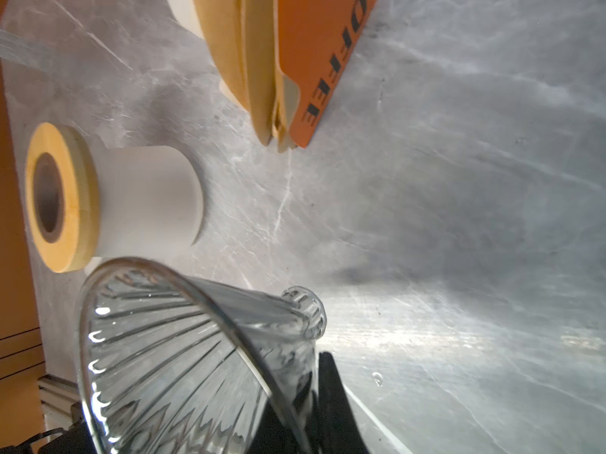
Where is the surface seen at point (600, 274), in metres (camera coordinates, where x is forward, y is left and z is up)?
(0.111, -0.135, -0.020)

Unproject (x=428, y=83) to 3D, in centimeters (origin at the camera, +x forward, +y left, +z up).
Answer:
(14.0, -7.1, 7.7)

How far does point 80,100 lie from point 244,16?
1.362 ft

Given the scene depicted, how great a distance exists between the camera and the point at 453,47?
5.20 inches

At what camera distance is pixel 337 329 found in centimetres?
18.4

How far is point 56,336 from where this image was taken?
1.678 feet

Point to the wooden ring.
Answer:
[60,196]

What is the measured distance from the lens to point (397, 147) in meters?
0.15

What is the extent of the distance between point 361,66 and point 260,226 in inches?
5.22

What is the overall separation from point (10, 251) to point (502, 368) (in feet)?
2.78

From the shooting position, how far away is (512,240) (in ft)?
0.42

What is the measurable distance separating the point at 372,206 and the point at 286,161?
0.07 metres

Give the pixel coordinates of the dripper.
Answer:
(161,353)

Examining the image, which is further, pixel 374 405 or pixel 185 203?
pixel 185 203

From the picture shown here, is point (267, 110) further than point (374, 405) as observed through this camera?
No

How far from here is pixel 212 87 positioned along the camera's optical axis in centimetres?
23.1

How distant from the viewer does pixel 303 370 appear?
8.5 centimetres

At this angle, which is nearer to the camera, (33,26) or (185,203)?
(185,203)

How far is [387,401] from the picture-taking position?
170mm

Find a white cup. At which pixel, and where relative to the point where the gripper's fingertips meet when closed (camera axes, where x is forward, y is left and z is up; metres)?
(150, 196), offset (0.108, 0.122, 0.070)
